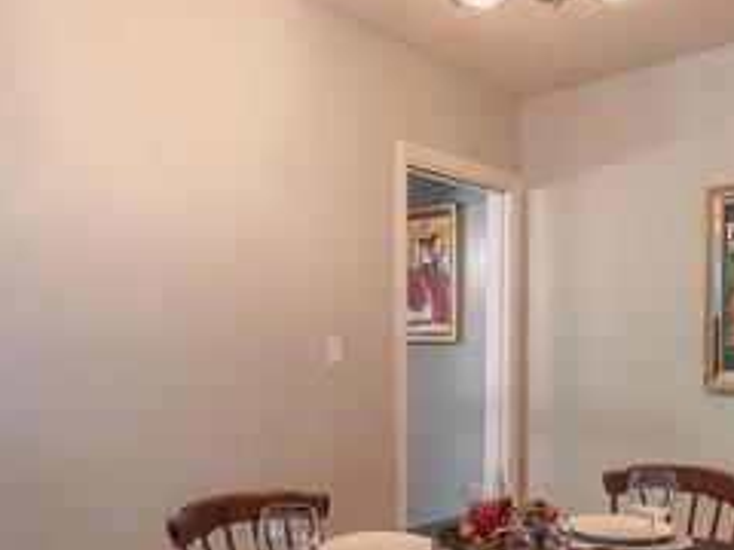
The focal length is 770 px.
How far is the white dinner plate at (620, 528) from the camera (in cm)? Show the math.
Opposite edges: (567, 528), (674, 528)
Real size ≈ 25.3 cm
Apparent size = 674 − 567 = 107 px
Distance = focal length × real size / apparent size = 770 × 25.3 / 107 = 182.1 cm
